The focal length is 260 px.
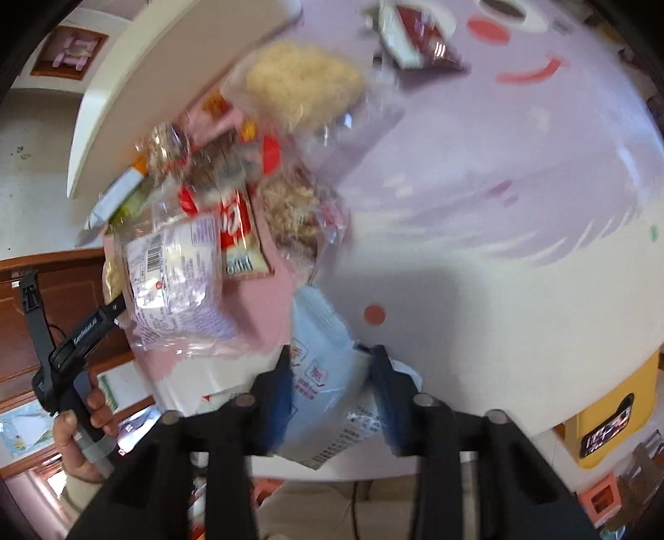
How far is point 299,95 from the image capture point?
102 mm

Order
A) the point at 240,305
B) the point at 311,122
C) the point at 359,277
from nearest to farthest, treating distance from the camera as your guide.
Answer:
the point at 311,122 → the point at 359,277 → the point at 240,305

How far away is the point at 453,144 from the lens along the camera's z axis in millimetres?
115

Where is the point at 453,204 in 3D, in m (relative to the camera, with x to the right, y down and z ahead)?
(0.065, -0.044, 0.121)

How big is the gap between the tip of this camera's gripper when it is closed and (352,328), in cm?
2.6

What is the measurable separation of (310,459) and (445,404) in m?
0.078

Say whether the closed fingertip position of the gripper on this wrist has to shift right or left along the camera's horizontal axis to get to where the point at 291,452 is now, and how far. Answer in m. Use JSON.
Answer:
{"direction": "left", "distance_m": 0.022}

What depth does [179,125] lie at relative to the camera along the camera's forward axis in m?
0.157

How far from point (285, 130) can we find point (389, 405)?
134 millimetres

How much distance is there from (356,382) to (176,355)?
20.9 cm

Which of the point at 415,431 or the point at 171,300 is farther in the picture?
the point at 171,300

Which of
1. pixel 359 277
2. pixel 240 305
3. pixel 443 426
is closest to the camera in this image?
pixel 443 426

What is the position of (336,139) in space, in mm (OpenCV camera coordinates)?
(2, -86, 133)

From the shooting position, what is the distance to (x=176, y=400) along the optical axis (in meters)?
0.237

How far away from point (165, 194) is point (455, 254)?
220mm

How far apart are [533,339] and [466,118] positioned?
0.444 ft

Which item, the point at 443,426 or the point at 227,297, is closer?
the point at 443,426

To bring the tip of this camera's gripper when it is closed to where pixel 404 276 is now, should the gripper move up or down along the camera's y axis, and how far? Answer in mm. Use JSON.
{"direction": "up", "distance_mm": 42}

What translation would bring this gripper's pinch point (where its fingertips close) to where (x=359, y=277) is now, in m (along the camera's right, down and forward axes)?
(0.014, -0.041, 0.016)

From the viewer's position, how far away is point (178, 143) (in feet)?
0.522

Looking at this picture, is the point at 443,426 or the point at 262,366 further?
the point at 262,366

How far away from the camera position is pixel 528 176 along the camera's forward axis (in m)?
0.102

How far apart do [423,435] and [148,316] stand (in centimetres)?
15.1

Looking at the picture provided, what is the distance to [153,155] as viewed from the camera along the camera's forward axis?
0.157m

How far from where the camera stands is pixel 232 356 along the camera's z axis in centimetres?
18.8

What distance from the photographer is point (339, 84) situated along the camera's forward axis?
101 millimetres

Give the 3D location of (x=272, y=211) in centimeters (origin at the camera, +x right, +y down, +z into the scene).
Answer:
(-3.2, -3.9, 12.6)
